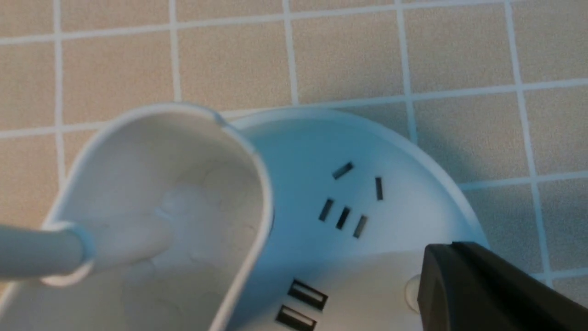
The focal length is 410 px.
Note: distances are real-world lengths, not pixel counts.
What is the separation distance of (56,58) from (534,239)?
0.21 metres

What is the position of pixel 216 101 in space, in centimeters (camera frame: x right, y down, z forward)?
(-3.3, -2.9, 17.3)

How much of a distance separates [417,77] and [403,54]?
0.040 feet

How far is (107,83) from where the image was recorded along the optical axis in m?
0.17

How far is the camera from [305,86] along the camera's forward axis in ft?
0.57

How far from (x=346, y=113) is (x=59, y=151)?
0.386ft

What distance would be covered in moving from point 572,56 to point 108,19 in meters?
0.20

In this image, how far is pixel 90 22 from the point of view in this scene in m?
0.18

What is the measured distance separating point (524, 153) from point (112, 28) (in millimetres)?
181

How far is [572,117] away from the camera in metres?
0.18

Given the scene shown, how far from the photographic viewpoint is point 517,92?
0.586ft

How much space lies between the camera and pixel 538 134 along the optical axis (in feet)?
0.58

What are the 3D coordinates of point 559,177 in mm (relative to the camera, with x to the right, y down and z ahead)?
(110, 3, 174)

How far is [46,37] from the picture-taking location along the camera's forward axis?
17.6cm

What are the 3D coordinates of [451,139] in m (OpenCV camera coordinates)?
(0.065, -0.013, 0.173)

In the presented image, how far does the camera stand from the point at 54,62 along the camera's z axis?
0.17 meters

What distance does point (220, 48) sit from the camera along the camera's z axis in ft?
0.58

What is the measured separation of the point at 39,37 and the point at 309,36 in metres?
0.11
